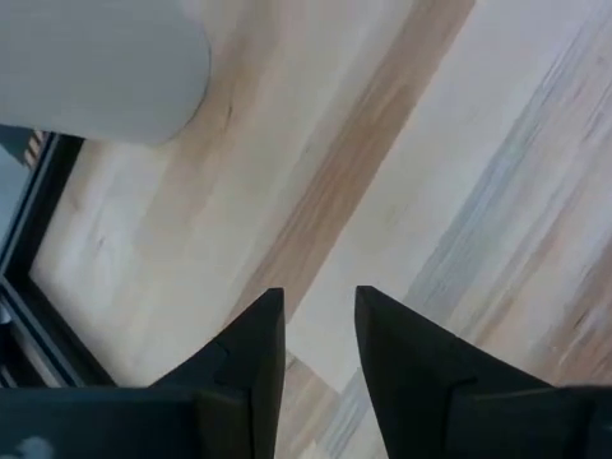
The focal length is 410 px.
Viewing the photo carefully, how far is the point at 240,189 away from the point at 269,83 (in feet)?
0.213

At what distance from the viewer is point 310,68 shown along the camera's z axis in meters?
0.232

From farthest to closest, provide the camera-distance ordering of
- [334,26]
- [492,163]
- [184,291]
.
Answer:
[184,291] > [334,26] > [492,163]

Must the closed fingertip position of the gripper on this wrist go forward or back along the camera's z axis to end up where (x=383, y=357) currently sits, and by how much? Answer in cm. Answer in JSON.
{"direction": "back", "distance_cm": 2.5}

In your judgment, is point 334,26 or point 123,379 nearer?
point 334,26

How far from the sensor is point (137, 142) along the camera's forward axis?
265 millimetres

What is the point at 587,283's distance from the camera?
16.9 centimetres

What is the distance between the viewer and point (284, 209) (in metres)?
0.233

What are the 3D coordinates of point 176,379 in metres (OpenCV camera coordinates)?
(-0.019, 0.022, 0.060)

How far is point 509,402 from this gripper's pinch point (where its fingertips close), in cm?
6.6

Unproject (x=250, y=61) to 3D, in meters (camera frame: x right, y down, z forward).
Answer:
(-0.034, -0.103, 0.251)

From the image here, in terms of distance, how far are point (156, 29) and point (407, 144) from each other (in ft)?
0.485

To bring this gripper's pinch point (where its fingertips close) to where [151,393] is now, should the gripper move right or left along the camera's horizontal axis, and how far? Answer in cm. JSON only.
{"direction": "left", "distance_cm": 1.6}

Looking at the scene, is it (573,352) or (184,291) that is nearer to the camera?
(573,352)

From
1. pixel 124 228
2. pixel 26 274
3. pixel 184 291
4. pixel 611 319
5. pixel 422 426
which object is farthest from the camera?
pixel 26 274

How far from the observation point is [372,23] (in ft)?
0.716

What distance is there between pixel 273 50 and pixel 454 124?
0.116m

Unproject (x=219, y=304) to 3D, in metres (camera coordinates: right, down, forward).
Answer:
(-0.053, 0.045, 0.247)

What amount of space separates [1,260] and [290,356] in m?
0.264

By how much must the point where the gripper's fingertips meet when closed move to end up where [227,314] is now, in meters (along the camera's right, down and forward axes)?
(-0.050, 0.030, 0.135)

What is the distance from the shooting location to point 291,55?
0.783 feet

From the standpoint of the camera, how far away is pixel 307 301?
0.727 ft

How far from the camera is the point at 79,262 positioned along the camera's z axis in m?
0.310

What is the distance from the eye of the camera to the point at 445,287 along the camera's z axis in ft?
0.630

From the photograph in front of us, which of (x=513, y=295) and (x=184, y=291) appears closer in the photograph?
(x=513, y=295)

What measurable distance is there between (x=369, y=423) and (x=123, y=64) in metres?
0.220

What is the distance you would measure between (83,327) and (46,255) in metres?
0.076
